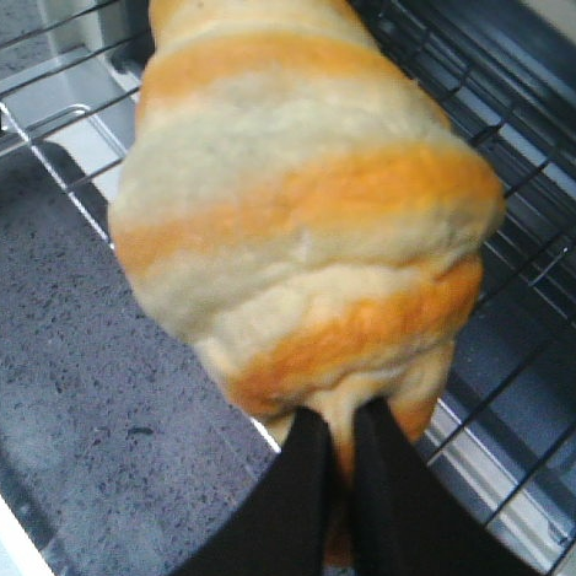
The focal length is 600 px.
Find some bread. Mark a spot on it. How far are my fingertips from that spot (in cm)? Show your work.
Where the fingertips would meet: pixel (349, 445), depth ≈ 11.7 cm
Bread: pixel (305, 211), depth ≈ 10.7 cm
Ahead = object depth - fingertip depth = 10.7 - 11.7 = -1.0 cm
Right of the fingertips ≈ -0.8 cm
Down from the fingertips ≈ -4.4 cm
Total distance = √(ahead² + right² + down²) = √((-1.0)² + (-0.8)² + (-4.4)²) = 4.6 cm
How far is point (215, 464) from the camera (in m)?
0.24
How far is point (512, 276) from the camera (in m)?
0.26
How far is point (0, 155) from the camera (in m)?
0.24
